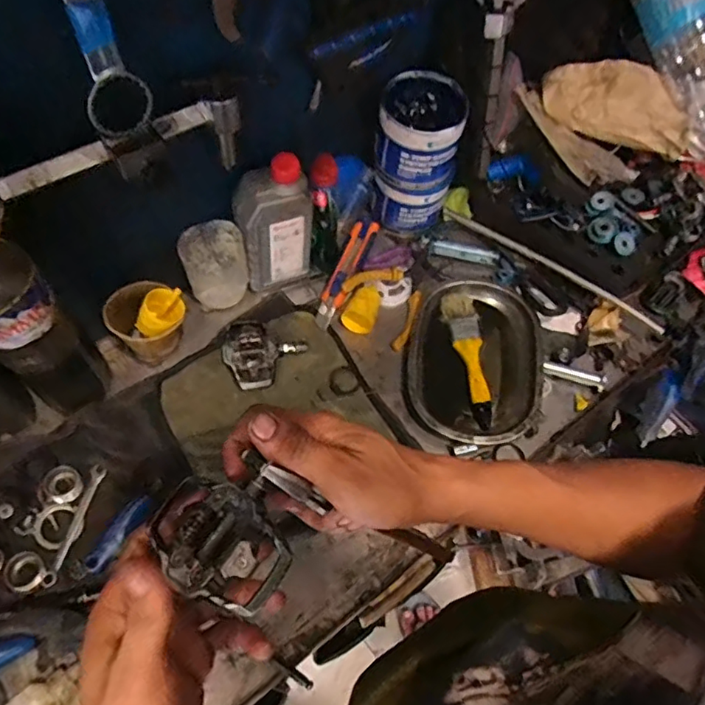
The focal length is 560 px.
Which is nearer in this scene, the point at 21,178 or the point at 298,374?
the point at 21,178

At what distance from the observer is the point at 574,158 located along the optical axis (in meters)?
0.728

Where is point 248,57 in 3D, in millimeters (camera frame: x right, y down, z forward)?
(-94, -266, 506)

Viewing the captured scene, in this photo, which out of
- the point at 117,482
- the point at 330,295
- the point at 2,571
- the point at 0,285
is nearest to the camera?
the point at 0,285

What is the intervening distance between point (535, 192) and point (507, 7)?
0.240 meters

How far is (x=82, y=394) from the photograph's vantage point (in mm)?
596

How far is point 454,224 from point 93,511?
1.863 feet

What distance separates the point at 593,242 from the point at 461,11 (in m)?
0.315

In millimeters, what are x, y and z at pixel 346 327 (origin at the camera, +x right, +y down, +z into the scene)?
(-7, -31, 686)

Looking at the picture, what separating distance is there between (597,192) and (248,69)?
47.0 centimetres

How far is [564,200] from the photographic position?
2.383ft

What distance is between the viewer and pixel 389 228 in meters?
0.761

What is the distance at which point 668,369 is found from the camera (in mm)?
675

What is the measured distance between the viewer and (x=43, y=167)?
449 mm

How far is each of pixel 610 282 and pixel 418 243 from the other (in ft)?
0.811

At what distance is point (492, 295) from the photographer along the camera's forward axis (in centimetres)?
71.0

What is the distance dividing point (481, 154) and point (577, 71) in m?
0.167

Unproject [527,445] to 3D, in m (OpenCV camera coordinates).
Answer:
(0.195, 0.104, 0.624)

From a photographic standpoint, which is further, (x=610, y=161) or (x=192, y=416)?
(x=610, y=161)

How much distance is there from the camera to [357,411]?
2.138 feet

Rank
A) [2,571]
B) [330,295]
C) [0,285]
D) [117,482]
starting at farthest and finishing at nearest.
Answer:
[330,295] > [117,482] > [2,571] > [0,285]

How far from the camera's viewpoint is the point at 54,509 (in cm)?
56.8

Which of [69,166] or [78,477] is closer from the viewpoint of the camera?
[69,166]
